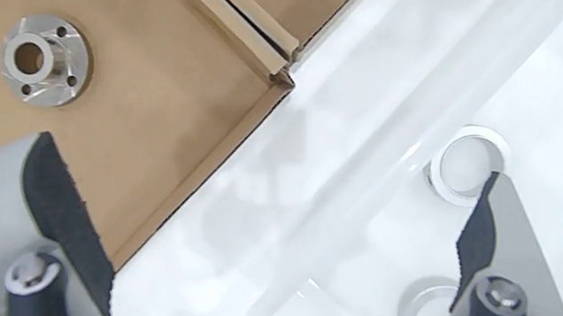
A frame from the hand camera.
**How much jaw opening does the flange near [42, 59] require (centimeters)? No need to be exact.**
Maybe 5 cm.

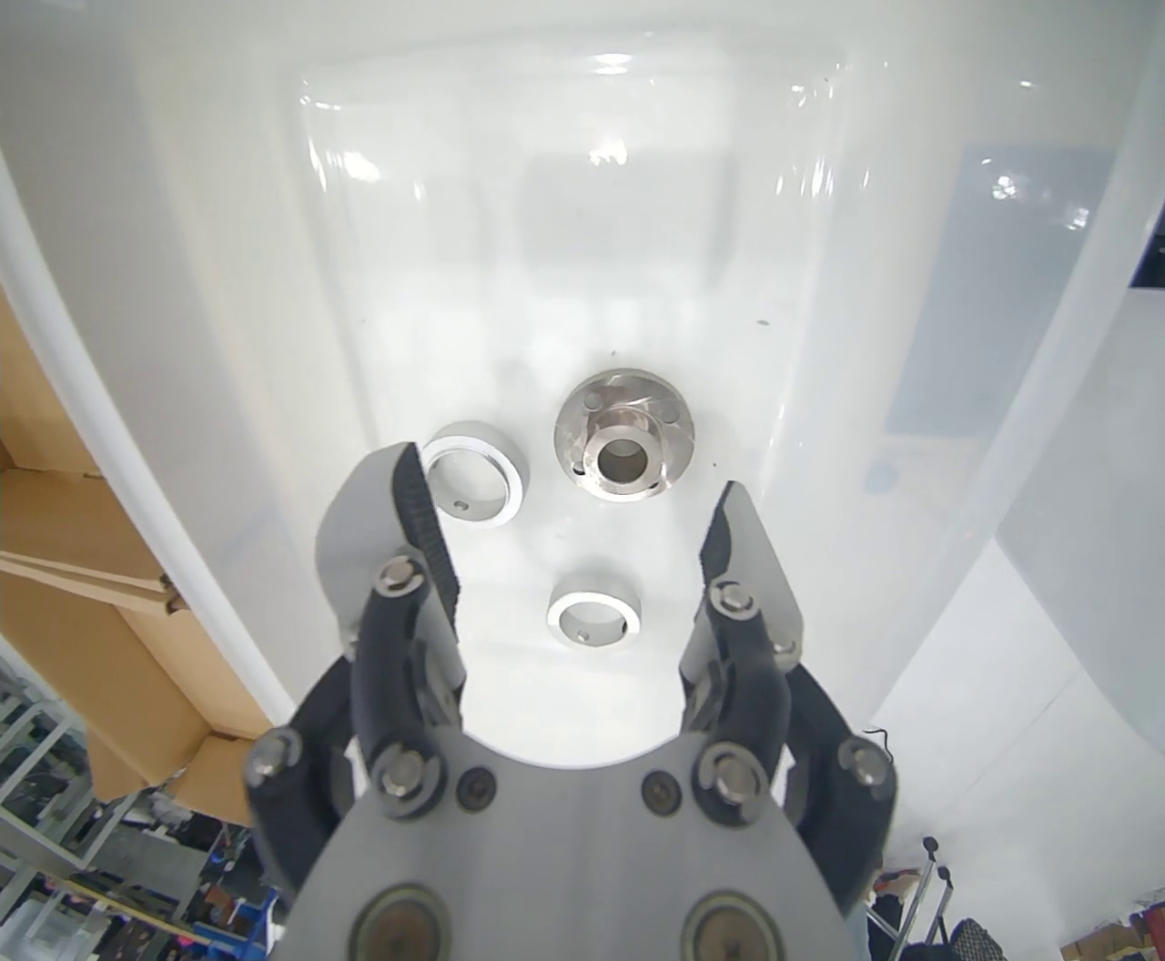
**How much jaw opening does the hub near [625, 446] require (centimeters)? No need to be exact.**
Maybe 5 cm.

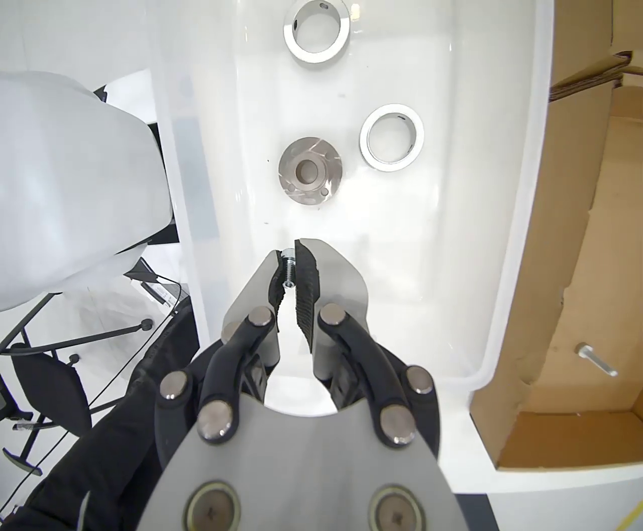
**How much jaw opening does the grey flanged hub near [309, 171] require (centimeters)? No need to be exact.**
Maybe 5 cm.

